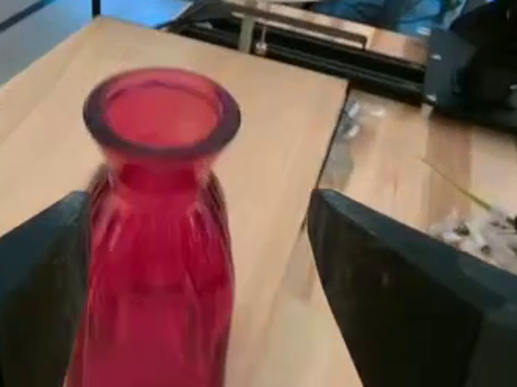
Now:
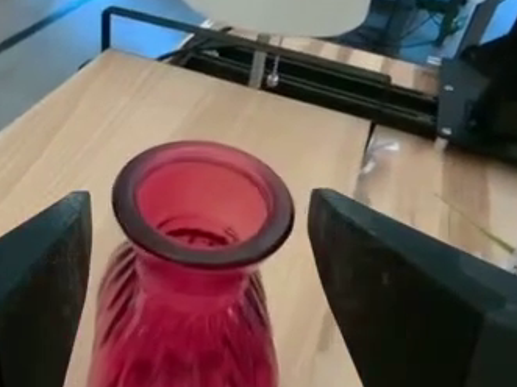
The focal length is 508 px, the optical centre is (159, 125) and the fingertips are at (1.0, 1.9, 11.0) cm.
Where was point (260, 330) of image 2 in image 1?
[220, 239]
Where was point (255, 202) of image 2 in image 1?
[208, 115]
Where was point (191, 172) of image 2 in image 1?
[153, 96]
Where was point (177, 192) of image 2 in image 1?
[142, 113]
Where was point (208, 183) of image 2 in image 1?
[169, 105]
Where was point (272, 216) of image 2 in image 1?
[222, 120]
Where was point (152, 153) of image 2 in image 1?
[119, 77]
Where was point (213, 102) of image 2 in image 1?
[198, 64]
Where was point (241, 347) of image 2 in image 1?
[201, 252]
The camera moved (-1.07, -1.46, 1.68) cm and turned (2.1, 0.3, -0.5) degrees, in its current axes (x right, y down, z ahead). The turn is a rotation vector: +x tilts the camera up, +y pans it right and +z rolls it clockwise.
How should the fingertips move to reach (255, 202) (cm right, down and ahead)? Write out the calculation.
Same point in image 1: (208, 115)
Lens distortion: small
With the camera's turn undone = (208, 115) rotated by (-2.1, -0.3, 0.5) degrees = (205, 134)
Disparity in y = 134 − 202 = -68 px
Pixels from centre = 134 − 125 = 9 px
Depth = (focal length × move down − pixels from centre × move ahead) ÷ disparity = (508 × (-1.46) − 9 × 1.68) ÷ (-68) = (-741.68 − 15.12) ÷ (-68) = -756.8 ÷ (-68) = 11.1 cm
Right of the camera = (x − centre x) × depth ÷ focal length = (255 − 159) × 11.1 ÷ 508 = 2.1 cm
Down from the camera = (y − centre y) × depth ÷ focal length = (202 − 125) × 11.1 ÷ 508 = 1.7 cm
Offset = (right, down, depth) − fingertips = (2.1, 1.7, 11.1) − (1.0, 1.9, 11.0) = (1.1, -0.2, 0.1) cm
Between the fingers? yes
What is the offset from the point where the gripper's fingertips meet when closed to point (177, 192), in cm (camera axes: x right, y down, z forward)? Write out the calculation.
Same point in image 1: (142, 113)
Lens distortion: small
With the camera's turn undone = (142, 113) rotated by (-2.1, -0.3, 0.5) degrees = (139, 131)
Disparity in y = 131 − 192 = -61 px
Pixels from centre = 131 − 125 = 6 px
Depth = (focal length × move down − pixels from centre × move ahead) ÷ disparity = (508 × (-1.46) − 6 × 1.68) ÷ (-61) = (-741.68 − 10.08) ÷ (-61) = -751.76 ÷ (-61) = 12.3 cm
Right of the camera = (x − centre x) × depth ÷ focal length = (177 − 159) × 12.3 ÷ 508 = 0.4 cm
Down from the camera = (y − centre y) × depth ÷ focal length = (192 − 125) × 12.3 ÷ 508 = 1.6 cm
Offset = (right, down, depth) − fingertips = (0.4, 1.6, 12.3) − (1.0, 1.9, 11.0) = (-0.6, -0.3, 1.3) cm
Between the fingers? maybe
